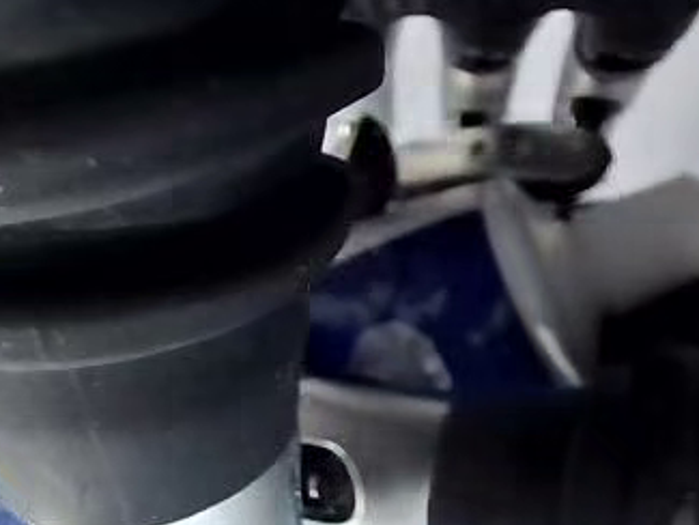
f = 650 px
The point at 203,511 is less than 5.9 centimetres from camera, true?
No.
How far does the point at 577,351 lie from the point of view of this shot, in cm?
About 13.1 centimetres.
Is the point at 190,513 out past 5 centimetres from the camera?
Yes.
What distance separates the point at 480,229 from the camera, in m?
About 0.136 metres.
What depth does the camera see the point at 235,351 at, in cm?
About 6.6 centimetres.
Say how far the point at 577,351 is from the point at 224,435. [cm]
About 8.6 centimetres.
